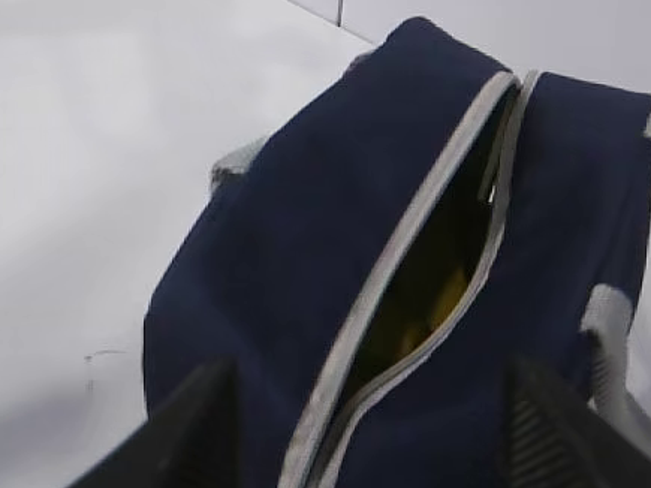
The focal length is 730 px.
Give a pixel on the bag, and its distance along the optical axis in mm. <343, 222>, 223 mm
Please estimate how far the surface at <315, 255> lies from the surface at <340, 199>. Roughly is fine. 21 mm
Point to the zipper, then give the depth in mm. <391, 377>, 206 mm
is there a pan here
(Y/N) N
